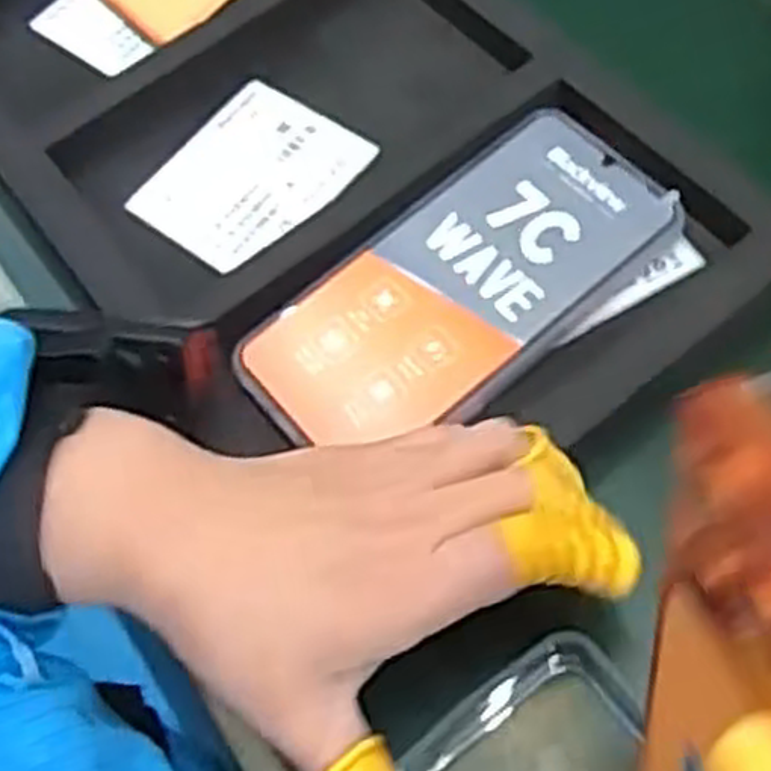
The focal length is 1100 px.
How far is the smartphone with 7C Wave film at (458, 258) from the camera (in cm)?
41.0
